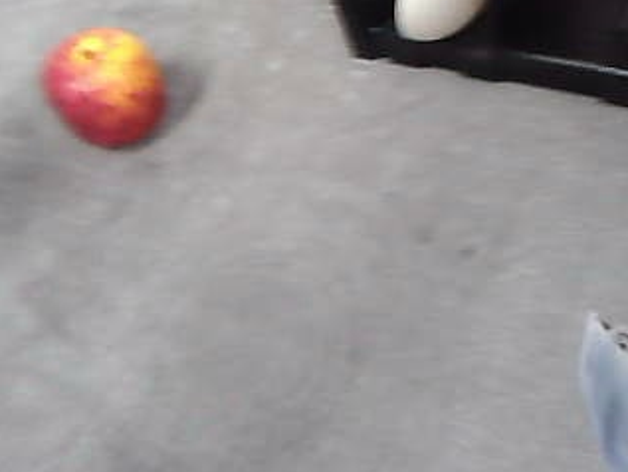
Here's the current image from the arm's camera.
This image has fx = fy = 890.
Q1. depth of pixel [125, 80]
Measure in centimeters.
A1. About 54 cm

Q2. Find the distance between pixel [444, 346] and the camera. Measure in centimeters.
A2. About 43 cm

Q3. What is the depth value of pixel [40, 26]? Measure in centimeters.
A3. About 69 cm

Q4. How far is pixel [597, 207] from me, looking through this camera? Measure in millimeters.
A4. About 448 mm

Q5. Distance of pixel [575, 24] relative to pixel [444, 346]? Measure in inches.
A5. About 9 in

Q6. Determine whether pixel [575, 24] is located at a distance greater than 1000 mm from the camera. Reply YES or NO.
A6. NO

